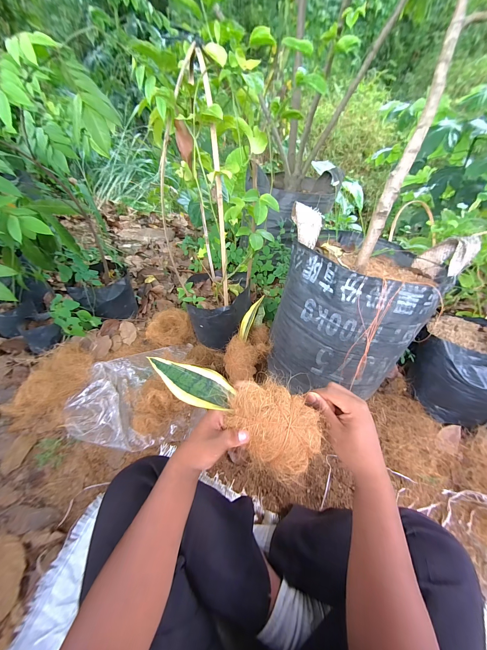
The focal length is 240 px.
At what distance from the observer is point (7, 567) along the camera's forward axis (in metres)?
0.47

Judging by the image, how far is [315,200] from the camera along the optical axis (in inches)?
37.79

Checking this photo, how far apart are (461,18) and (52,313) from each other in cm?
115.6

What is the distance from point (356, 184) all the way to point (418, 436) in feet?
4.08

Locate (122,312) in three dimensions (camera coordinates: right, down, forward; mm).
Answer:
(-451, -45, 884)

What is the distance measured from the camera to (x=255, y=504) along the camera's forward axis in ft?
1.85

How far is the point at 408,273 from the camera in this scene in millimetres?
669

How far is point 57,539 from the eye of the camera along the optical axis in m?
0.50

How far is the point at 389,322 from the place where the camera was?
1.695ft

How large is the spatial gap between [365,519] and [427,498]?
40.7 cm

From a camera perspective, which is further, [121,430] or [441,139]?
[441,139]

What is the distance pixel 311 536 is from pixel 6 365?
0.96 meters

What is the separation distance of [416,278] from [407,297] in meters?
0.20

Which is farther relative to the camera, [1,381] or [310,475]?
[1,381]

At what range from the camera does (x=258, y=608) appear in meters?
0.38

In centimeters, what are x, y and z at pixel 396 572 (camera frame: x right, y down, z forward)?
(18.1, 29.4, 28.1)

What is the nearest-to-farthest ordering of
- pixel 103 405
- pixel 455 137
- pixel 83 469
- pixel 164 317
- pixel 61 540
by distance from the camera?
pixel 61 540 < pixel 83 469 < pixel 103 405 < pixel 164 317 < pixel 455 137

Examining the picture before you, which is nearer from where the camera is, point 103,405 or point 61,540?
point 61,540

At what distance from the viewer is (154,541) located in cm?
29.8

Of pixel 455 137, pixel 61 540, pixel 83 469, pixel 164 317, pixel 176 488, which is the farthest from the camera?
pixel 455 137

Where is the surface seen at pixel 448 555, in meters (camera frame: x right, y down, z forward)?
(0.305, 0.342, 0.352)

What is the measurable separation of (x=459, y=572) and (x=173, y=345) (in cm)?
80.0

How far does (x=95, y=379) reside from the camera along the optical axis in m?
0.76
